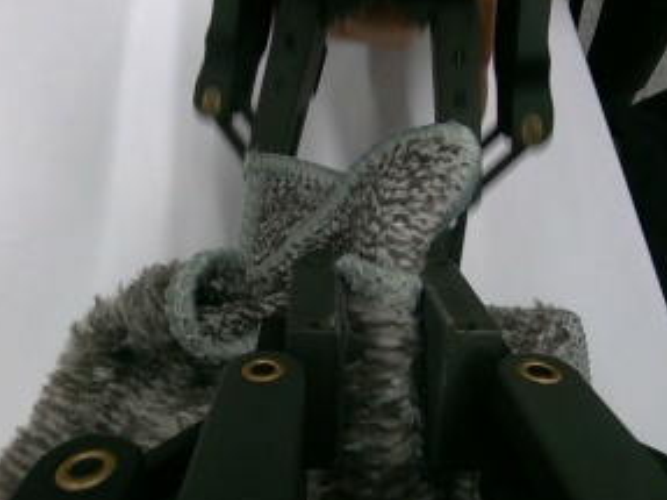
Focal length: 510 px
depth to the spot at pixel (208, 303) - 0.103 m.
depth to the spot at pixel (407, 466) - 0.081 m.
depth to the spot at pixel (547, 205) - 0.205 m.
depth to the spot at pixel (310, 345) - 0.074 m.
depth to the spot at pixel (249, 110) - 0.141 m.
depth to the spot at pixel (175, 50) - 0.236 m.
